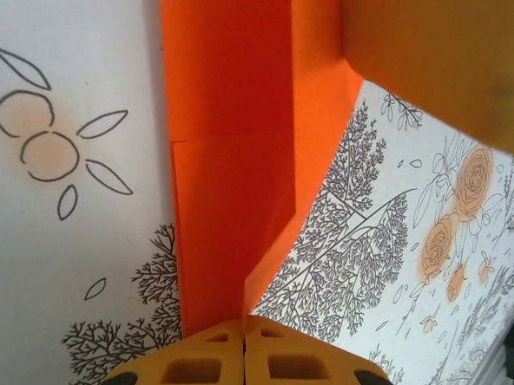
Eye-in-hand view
**Question:** Distance from the jaw tips to the creased orange sheet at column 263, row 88 along the approach axis?
**Answer:** 1.1cm

**Question:** What's the left-right and up-down distance between where the gripper is pointing and the creased orange sheet?
1) right by 0.4cm and up by 6.3cm
2) right by 0.4cm and down by 6.3cm
**Answer:** 1

